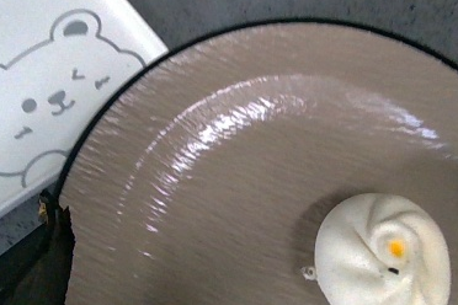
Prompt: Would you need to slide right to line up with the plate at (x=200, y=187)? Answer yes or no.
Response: No.

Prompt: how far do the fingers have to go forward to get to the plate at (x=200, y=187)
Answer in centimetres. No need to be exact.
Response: 12

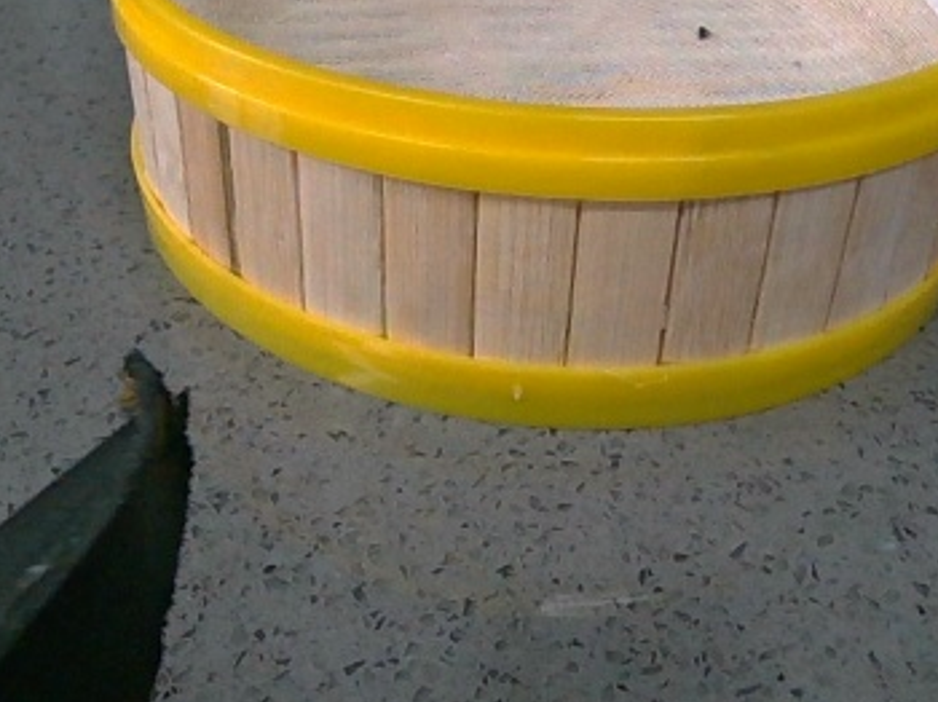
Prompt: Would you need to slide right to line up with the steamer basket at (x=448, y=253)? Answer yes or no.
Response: No.

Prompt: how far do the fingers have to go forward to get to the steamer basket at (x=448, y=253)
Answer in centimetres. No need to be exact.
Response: 9

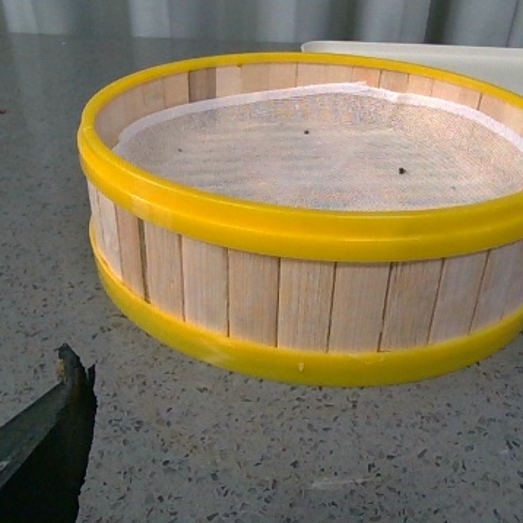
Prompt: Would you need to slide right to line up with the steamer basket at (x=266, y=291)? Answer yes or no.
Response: No.

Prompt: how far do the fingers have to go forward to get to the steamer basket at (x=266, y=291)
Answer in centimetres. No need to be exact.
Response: 9

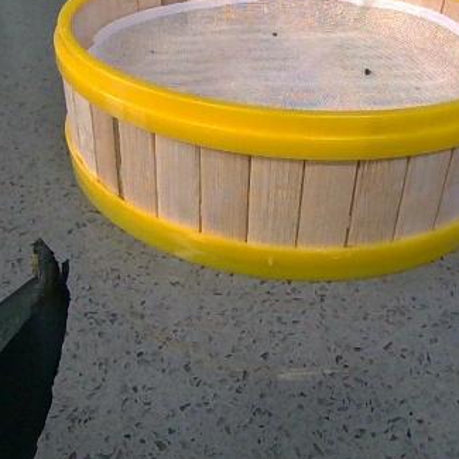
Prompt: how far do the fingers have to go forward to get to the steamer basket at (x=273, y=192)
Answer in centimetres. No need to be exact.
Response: 8

